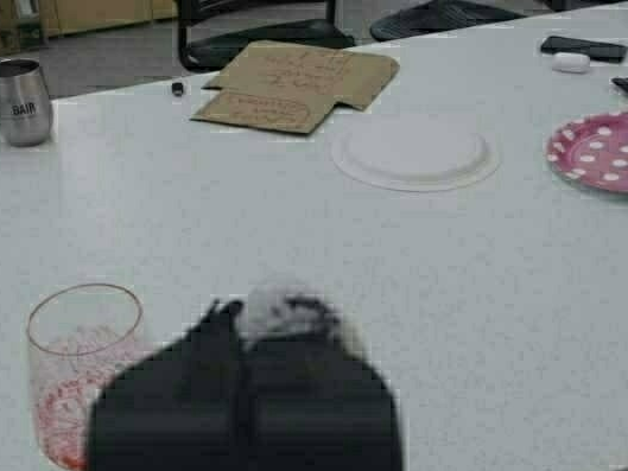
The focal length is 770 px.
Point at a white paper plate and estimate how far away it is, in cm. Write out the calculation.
Position in the image: (410, 153)
Endpoints: (332, 153), (498, 153)
Apparent size = 498 − 332 = 166 px
Physical size ≈ 20.9 cm
Depth = focal length × physical size ÷ apparent size = 770 × 20.9 ÷ 166 = 96.9 cm
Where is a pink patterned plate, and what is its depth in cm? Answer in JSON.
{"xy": [587, 151], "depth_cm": 95.3}
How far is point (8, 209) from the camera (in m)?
0.91
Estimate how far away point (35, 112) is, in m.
1.02
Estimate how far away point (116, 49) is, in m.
3.78
